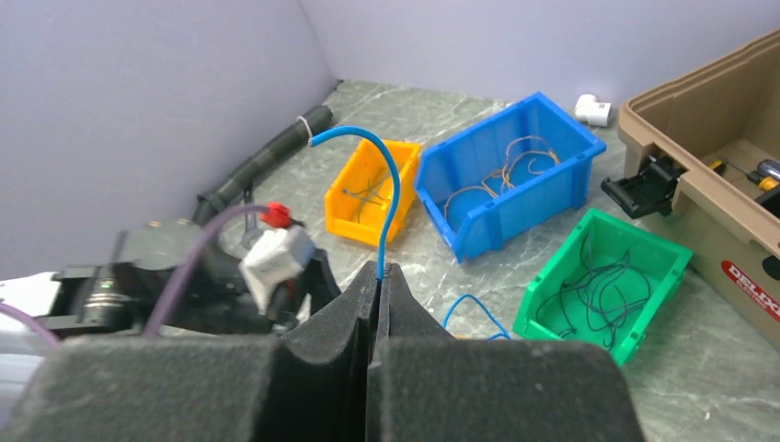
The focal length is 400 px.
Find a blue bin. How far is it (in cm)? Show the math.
Location: (488, 218)
Edge pixels: (430, 217), (589, 132)
Apparent size = √((589 - 430)² + (217 - 132)²) = 180 px
Physical size ≈ 24.8 cm
Depth = focal length · physical size / apparent size = 400 · 24.8 / 180 = 55.1 cm
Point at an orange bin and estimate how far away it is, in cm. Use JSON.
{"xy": [359, 197], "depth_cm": 73.0}
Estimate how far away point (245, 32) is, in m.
0.818
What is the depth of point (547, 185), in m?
0.538
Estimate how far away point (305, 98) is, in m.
0.996
